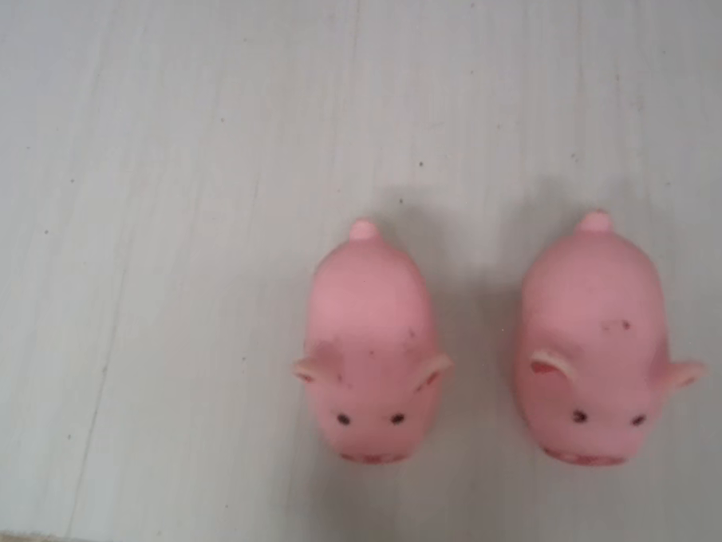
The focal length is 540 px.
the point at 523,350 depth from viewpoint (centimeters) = 12.0
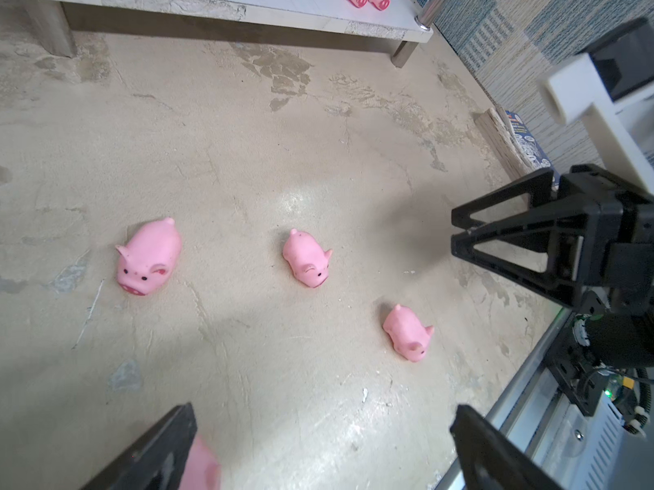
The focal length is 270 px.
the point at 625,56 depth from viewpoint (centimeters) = 14.5
